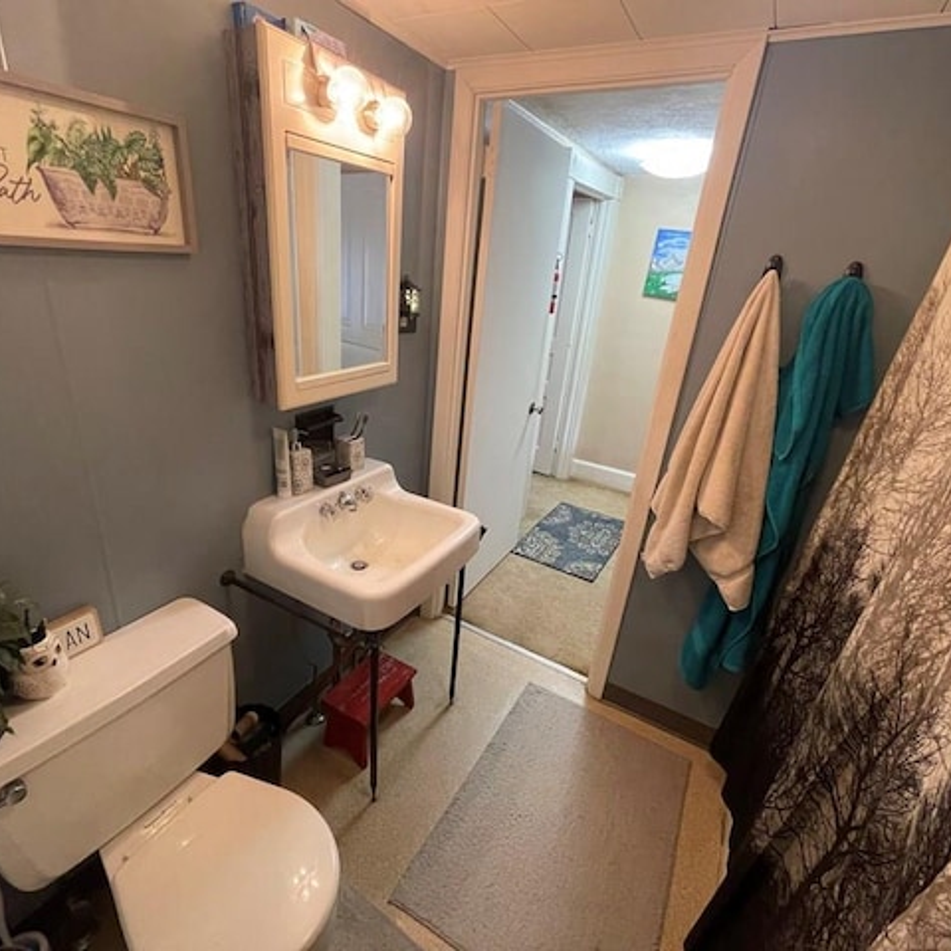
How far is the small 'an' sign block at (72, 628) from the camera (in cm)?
108.1
